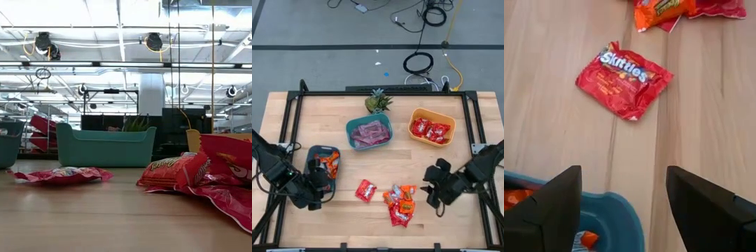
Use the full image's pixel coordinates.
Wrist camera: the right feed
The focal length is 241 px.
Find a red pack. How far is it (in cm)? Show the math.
Position in the image: (623, 75)
Edges: (594, 58), (653, 101)
Size in the image = √((653 - 594)² + (101 - 58)²) = 73 px
True size ≈ 8.3 cm
Distance from the camera = focal length × true size / size in the image = 241 × 8.3 / 73 = 27.4 cm
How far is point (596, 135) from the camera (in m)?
0.253
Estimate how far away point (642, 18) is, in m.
0.289
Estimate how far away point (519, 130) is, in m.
0.253
